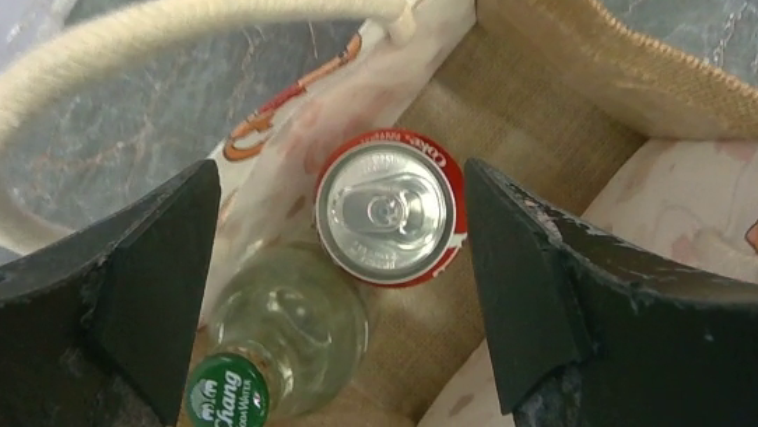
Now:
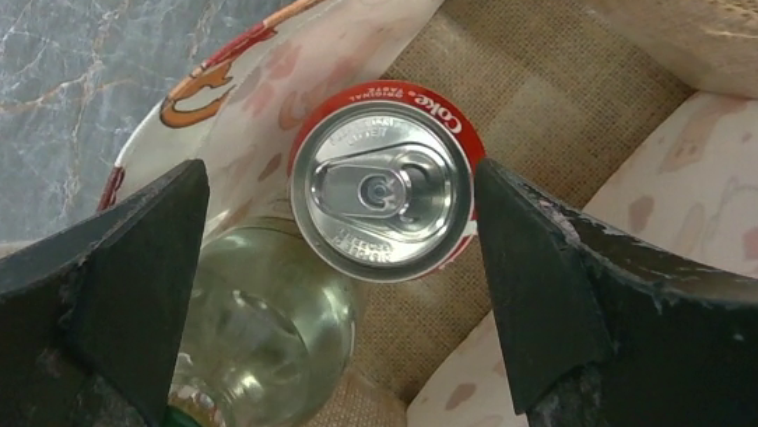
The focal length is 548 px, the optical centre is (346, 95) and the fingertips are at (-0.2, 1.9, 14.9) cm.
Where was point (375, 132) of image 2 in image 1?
[380, 165]
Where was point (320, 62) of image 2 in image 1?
[337, 117]
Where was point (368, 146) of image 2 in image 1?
[375, 176]
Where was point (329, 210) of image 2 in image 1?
[345, 227]
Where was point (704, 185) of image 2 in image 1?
[645, 209]
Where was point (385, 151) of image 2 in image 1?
[388, 180]
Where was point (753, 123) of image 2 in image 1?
[677, 157]
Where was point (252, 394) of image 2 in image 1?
[286, 375]
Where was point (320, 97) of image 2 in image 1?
[337, 146]
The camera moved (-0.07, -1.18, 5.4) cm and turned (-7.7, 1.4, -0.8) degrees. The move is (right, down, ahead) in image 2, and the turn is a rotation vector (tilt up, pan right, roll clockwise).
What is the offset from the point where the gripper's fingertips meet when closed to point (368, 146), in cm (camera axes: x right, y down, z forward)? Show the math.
Same point in image 1: (375, 176)
Lens distortion: small
With the camera's turn undone = (375, 176) rotated by (7.7, -1.4, 0.8) degrees = (361, 102)
Disparity in y = 102 − 146 = -44 px
Pixels from centre = 102 − 95 = 7 px
Depth = (focal length × move down − pixels from centre × move ahead) / disparity = (548 × (-1.18) − 7 × 5.4) / (-44) = (-646.64 − 37.8) / (-44) = -684.44 / (-44) = 15.6 cm
Right of the camera = (x − centre x) × depth / focal length = (368 − 346) × 15.6 / 548 = 0.6 cm
Down from the camera = (y − centre y) × depth / focal length = (146 − 95) × 15.6 / 548 = 1.5 cm
Offset = (right, down, depth) − fingertips = (0.6, 1.5, 15.6) − (-0.2, 1.9, 14.9) = (0.8, -0.4, 0.7) cm
Is that point where the fingertips would close? maybe
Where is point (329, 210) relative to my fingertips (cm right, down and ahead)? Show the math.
Same point in image 1: (345, 227)
Lens distortion: small
With the camera's turn undone = (345, 227) rotated by (7.7, -1.4, 0.8) degrees = (330, 151)
Disparity in y = 151 − 210 = -59 px
Pixels from centre = 151 − 95 = 56 px
Depth = (focal length × move down − pixels from centre × move ahead) / disparity = (548 × (-1.18) − 56 × 5.4) / (-59) = (-646.64 − 302.4) / (-59) = -949.04 / (-59) = 16.1 cm
Right of the camera = (x − centre x) × depth / focal length = (329 − 346) × 16.1 / 548 = -0.5 cm
Down from the camera = (y − centre y) × depth / focal length = (210 − 95) × 16.1 / 548 = 3.4 cm
Offset = (right, down, depth) − fingertips = (-0.5, 3.4, 16.1) − (-0.2, 1.9, 14.9) = (-0.3, 1.5, 1.2) cm
Is that point where the fingertips would close? no
